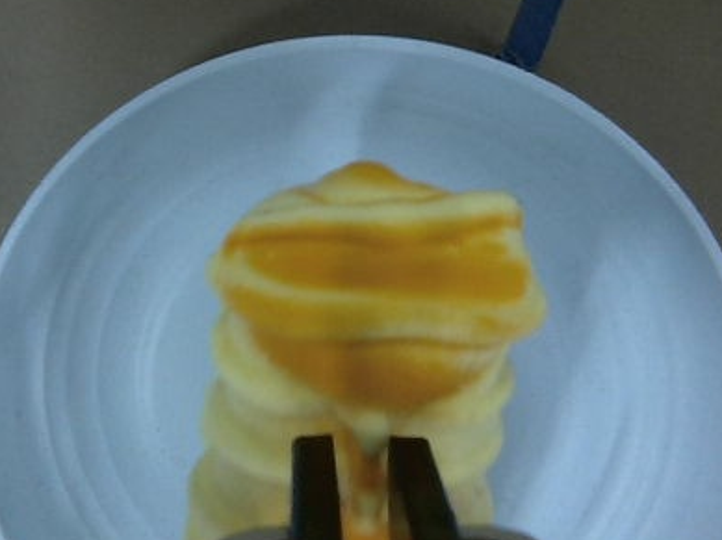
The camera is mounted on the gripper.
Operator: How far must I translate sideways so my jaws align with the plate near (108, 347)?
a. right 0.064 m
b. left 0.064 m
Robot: b
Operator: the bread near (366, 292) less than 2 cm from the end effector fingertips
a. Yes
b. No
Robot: b
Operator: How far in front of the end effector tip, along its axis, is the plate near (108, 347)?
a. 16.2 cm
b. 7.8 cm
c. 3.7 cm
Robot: b
